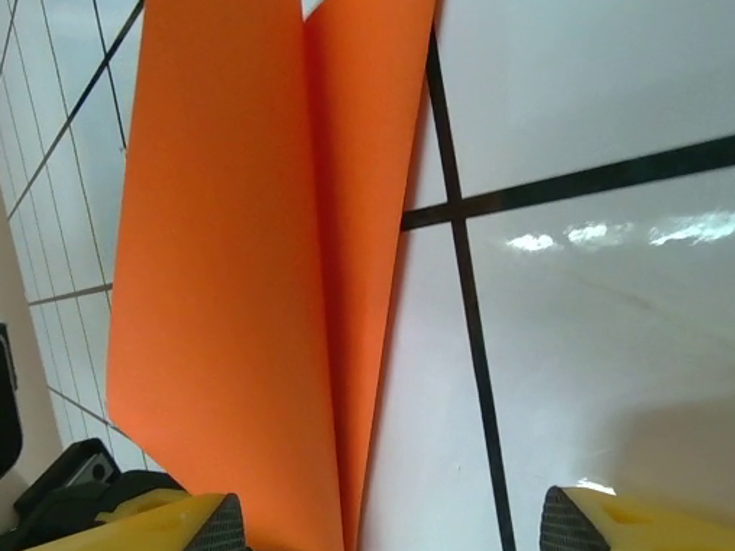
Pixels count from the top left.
depth of the spot at pixel (x=711, y=57): 7.2 cm
the spot at pixel (x=70, y=93) camera range: 33.2 cm
farther of the spot at pixel (x=478, y=503) and the spot at pixel (x=226, y=550): the spot at pixel (x=478, y=503)
